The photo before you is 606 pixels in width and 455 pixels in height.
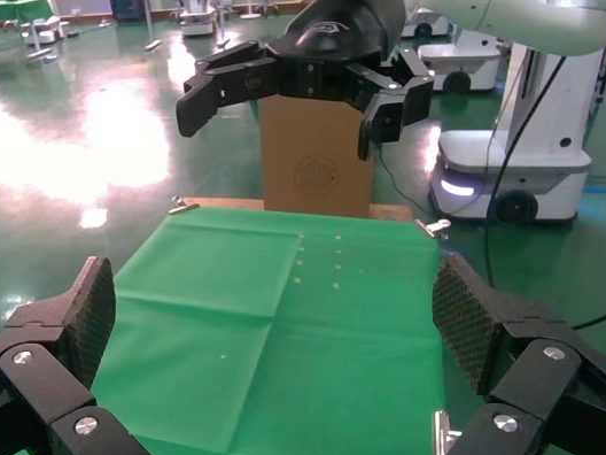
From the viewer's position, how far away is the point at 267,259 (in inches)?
39.43

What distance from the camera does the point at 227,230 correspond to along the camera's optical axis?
42.80 inches

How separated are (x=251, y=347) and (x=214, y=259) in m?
0.26

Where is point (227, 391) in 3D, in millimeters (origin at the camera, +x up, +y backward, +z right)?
(-236, -704, -109)

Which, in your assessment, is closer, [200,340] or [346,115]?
[200,340]

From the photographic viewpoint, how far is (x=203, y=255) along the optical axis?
3.276 feet

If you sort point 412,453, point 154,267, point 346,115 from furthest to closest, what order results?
1. point 346,115
2. point 154,267
3. point 412,453

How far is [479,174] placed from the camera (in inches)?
100.50

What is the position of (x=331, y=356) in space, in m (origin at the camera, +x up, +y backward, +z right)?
(-0.202, -0.784, 0.042)

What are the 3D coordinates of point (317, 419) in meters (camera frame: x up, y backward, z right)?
(-0.263, -0.679, 0.018)

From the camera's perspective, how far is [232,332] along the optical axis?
2.656 ft

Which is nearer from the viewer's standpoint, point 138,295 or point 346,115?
point 138,295

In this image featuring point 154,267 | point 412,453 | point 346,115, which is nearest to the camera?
point 412,453

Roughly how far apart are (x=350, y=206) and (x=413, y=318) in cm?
126.2

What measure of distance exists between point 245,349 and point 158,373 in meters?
0.14

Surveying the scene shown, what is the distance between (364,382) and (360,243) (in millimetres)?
387

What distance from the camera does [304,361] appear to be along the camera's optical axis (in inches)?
30.26

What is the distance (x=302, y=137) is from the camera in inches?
77.09

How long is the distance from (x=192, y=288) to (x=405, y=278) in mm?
404

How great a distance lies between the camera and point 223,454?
0.62 meters

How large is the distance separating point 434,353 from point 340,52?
595mm

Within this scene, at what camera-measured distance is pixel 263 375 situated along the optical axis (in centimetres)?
73.5
